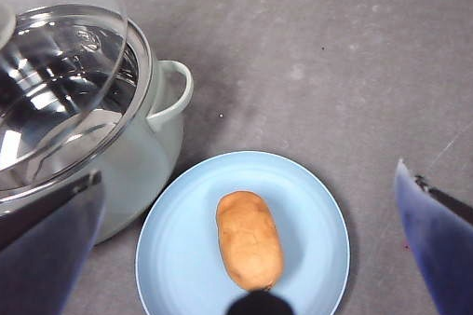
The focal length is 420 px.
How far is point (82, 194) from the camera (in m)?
0.112
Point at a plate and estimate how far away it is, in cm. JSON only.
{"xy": [186, 289], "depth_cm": 39.8}
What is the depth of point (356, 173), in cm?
45.7
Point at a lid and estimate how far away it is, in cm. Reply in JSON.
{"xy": [27, 81], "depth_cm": 48.1}
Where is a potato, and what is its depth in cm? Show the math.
Pixel: (249, 237)
Endpoints: (237, 192), (260, 288)
Size in pixels = sqrt((260 - 237)**2 + (288 - 192)**2) = 99 px
Physical size ~ 8.7 cm
Distance = focal length * physical size / size in pixels = 420 * 8.7 / 99 = 36.9 cm
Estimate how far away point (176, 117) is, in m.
0.423
